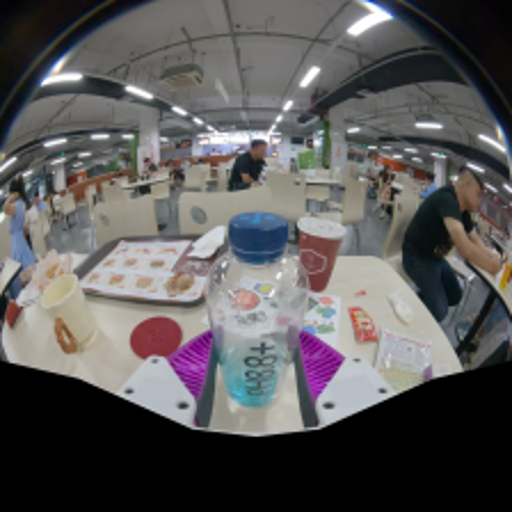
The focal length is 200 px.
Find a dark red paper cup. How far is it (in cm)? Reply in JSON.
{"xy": [321, 248], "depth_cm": 32.6}
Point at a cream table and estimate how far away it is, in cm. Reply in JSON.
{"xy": [138, 309], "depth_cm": 31.1}
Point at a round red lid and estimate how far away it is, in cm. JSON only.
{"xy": [156, 337], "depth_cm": 26.1}
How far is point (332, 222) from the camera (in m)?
0.356
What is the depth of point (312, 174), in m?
2.116
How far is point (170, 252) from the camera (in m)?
0.489
